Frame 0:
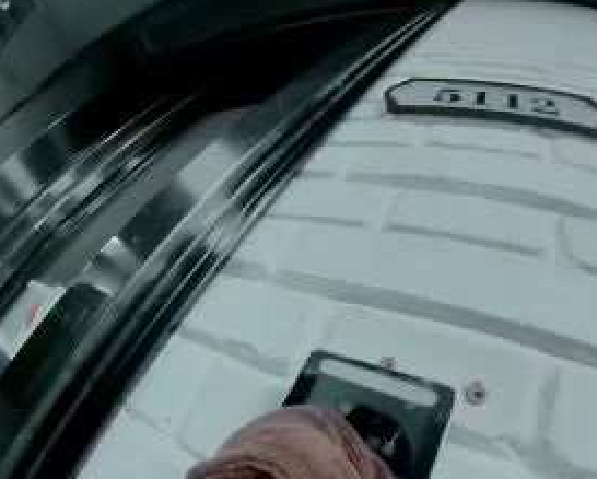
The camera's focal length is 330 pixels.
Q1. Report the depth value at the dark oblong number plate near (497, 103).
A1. roughly 363 mm

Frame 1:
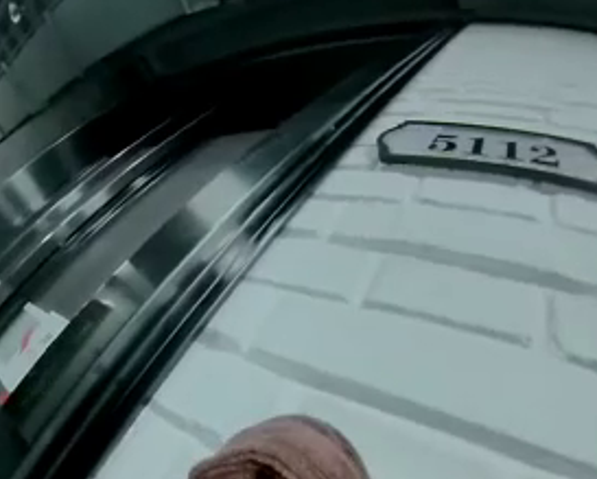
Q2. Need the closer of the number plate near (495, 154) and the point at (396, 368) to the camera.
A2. the point at (396, 368)

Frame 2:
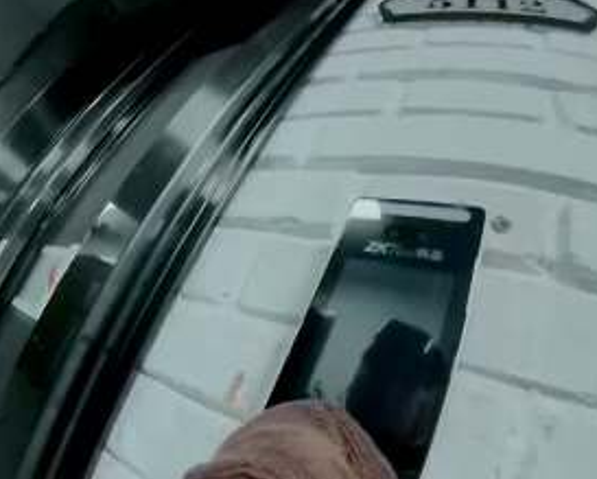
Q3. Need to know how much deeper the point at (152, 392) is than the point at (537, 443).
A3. roughly 79 mm

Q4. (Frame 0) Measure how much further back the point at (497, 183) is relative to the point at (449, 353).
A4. roughly 99 mm

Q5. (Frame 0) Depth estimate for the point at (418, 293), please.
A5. roughly 198 mm

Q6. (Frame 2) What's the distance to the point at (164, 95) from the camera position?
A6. roughly 1183 mm

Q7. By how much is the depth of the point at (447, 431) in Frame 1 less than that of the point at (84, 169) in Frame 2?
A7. 847 mm

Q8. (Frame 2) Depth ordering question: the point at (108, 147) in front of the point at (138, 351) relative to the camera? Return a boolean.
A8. false

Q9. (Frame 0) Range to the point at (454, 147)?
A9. roughly 316 mm

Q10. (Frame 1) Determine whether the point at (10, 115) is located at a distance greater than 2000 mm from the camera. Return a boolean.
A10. true

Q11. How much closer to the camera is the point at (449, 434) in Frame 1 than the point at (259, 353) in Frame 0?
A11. 48 mm

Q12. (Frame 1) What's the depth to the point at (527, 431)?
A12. roughly 134 mm

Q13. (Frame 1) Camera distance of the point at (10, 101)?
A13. roughly 3032 mm

